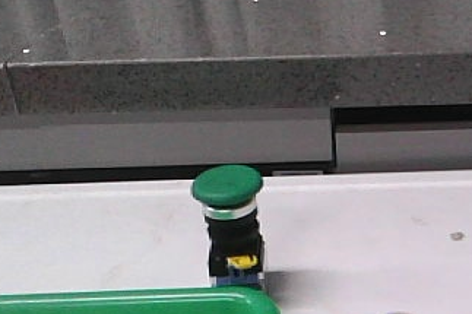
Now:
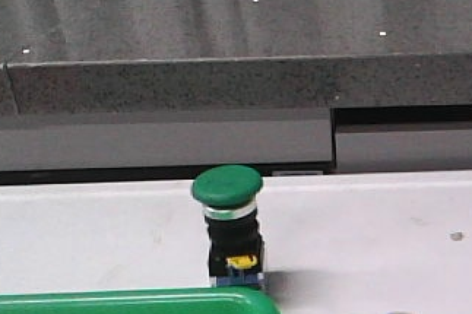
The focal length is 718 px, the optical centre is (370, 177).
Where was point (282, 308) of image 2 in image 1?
[283, 308]
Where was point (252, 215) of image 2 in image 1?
[252, 215]
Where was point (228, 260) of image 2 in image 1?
[228, 260]
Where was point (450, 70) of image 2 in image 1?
[451, 70]
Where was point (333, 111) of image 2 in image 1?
[334, 111]
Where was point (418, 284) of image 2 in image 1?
[418, 283]
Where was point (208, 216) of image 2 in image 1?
[208, 216]
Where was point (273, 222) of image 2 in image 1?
[274, 222]
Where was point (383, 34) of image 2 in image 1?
[383, 33]
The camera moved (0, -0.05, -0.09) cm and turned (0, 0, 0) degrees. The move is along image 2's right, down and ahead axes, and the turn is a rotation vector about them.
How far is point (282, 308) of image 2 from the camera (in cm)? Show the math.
In image 1: (283, 308)
Lens distortion: small
With the camera's turn undone = (283, 308) rotated by (0, 0, 0) degrees = (283, 308)
Parallax in x = 283 - 282 = 1 px, too small to triangulate
Depth ≈ 41.7 cm
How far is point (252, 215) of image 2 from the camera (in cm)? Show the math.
In image 1: (252, 215)
Lens distortion: small
With the camera's turn undone = (252, 215) rotated by (0, 0, 0) degrees = (252, 215)
Parallax in x = 252 - 252 = 0 px, too small to triangulate
Depth ≈ 39.7 cm
